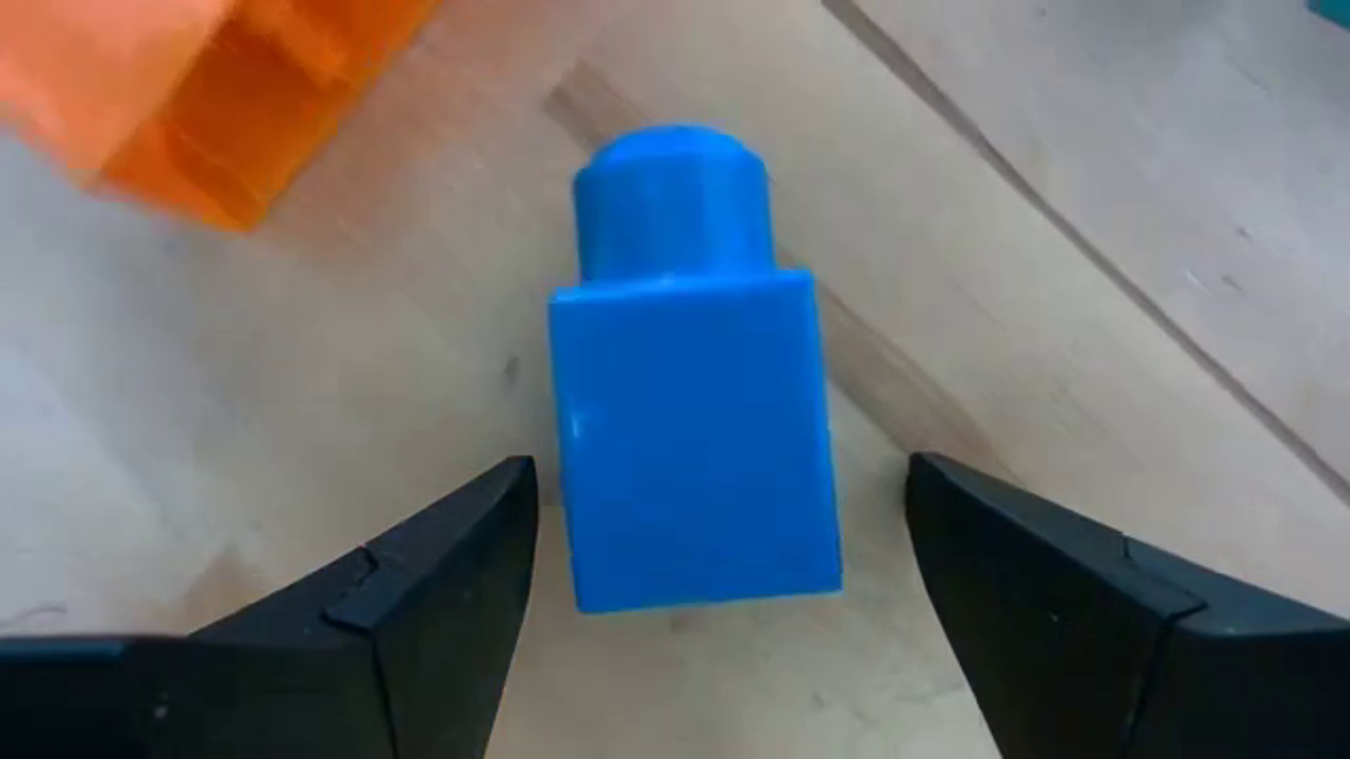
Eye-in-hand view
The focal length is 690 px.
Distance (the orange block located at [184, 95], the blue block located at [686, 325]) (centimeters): 6.8
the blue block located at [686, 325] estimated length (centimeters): 5.8
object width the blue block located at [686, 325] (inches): 1.2
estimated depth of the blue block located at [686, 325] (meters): 0.080
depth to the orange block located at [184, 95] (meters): 0.084
